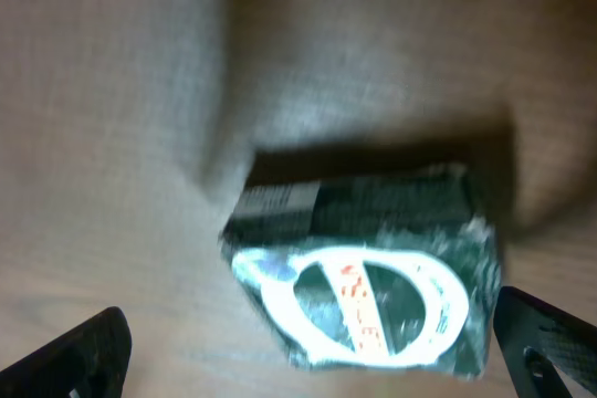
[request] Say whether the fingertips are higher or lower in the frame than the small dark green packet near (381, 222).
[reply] The fingertips are lower in the frame.
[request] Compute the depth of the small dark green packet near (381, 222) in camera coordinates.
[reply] Approximately 0.080 m.
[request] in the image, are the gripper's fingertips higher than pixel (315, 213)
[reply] No.
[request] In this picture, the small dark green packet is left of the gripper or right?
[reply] Should be right.
